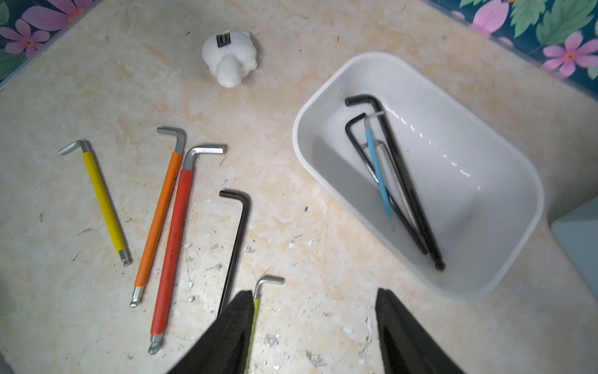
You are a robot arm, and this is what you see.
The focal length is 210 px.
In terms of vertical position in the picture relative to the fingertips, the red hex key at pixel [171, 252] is further up.
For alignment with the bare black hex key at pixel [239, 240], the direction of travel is left.
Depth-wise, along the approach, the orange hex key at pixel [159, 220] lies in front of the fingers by 15 centimetres.
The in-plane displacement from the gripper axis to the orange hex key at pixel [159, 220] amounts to 18 centimetres to the left and 7 centimetres down.
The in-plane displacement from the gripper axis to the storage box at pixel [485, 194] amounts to 22 centimetres to the right and 3 centimetres down.
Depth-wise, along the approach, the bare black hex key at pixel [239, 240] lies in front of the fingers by 14 centimetres.
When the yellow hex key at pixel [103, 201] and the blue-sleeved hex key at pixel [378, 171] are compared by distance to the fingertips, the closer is the blue-sleeved hex key.
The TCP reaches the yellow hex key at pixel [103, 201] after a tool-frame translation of 26 centimetres to the left, 5 centimetres down and 17 centimetres forward.
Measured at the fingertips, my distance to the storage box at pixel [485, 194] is 27 centimetres.
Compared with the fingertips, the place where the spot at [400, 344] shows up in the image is lower.
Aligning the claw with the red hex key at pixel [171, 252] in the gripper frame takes 16 centimetres to the left and 9 centimetres down.
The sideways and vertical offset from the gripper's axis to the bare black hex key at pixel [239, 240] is 8 centimetres to the left and 9 centimetres down.
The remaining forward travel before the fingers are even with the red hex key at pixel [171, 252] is 13 centimetres.
